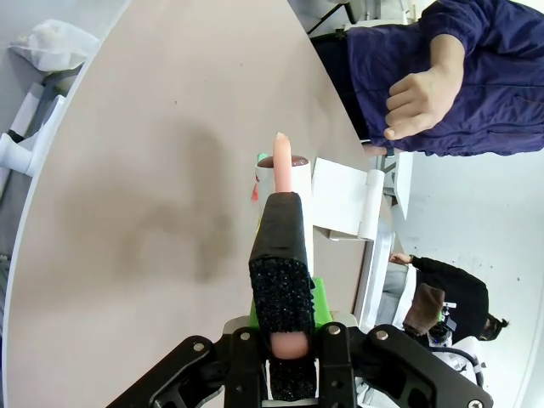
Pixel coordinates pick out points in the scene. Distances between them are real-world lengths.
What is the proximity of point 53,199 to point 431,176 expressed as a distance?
4.355 meters

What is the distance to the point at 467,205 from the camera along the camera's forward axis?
379.6 cm

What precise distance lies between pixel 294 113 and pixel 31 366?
0.379m

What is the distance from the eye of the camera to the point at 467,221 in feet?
12.304

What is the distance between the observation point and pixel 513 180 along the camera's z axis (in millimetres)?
3141

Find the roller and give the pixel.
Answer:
(277, 170)

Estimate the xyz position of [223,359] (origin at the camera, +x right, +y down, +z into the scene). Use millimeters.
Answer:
(-19, 49, 99)

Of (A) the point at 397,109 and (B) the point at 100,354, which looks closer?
(B) the point at 100,354

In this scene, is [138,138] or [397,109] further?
[397,109]

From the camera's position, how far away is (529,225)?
3260mm

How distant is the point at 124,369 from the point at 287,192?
0.593 ft

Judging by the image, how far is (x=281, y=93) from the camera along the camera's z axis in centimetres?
34.5

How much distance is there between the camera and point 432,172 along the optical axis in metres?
3.748

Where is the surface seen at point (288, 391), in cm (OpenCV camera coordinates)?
(0.4, 6.6, 10.6)

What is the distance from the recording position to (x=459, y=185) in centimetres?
372.5

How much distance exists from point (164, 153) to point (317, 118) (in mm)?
287

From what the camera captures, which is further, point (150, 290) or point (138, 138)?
point (150, 290)

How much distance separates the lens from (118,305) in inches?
7.52
